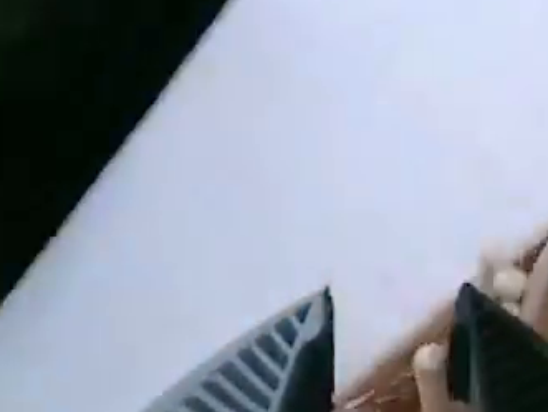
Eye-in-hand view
- Along the viewing direction, how far away is the point at (341, 199)?
(A) 639 millimeters (B) 1980 millimeters (C) 363 millimeters (D) 1125 millimeters
- (C) 363 millimeters
- Depth of the point at (424, 27) from the viewer?
(A) 821 millimeters (B) 551 millimeters (C) 369 millimeters (D) 248 millimeters
- (C) 369 millimeters
- Is the point at (197, 81) out past 200 millimeters from the camera?
(A) No (B) Yes
- (B) Yes
- Could you tell me how far apart the point at (426, 42) and the point at (341, 199) really are?
(A) 42 millimeters (B) 90 millimeters (C) 20 millimeters (D) 9 millimeters
- (B) 90 millimeters
